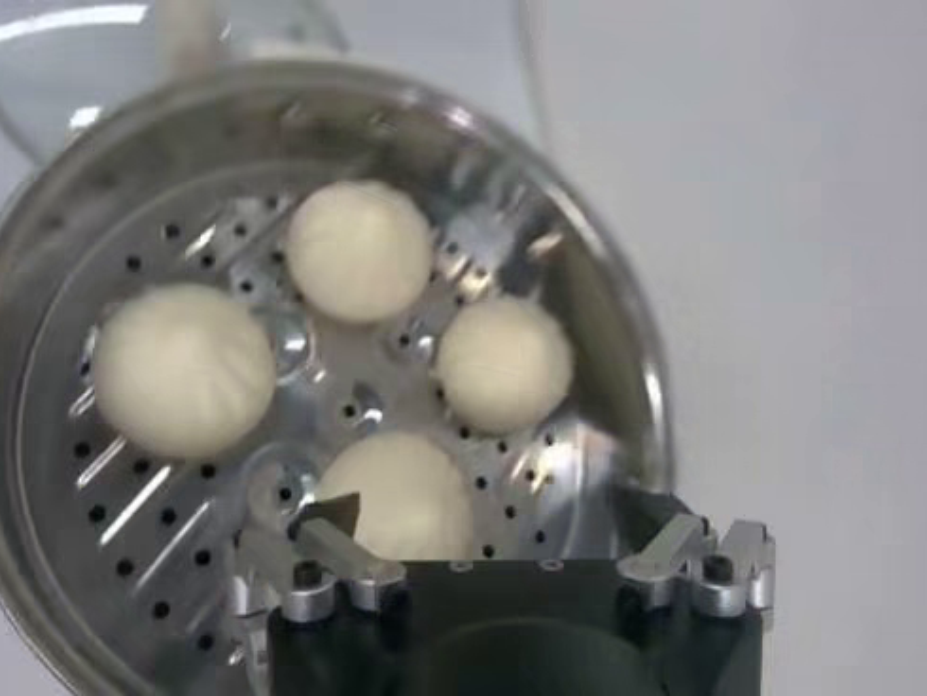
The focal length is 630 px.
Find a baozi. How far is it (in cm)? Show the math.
Pixel: (360, 250)
Edge pixels: (286, 257), (432, 248)
Apparent span = √((432 − 286)² + (257 − 248)²) = 146 px
Actual span ≈ 7.5 cm
Depth = focal length × actual span / apparent span = 630 × 7.5 / 146 = 32.4 cm
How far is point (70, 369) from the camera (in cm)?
27.1
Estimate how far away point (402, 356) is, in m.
0.343
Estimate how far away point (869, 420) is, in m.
0.425
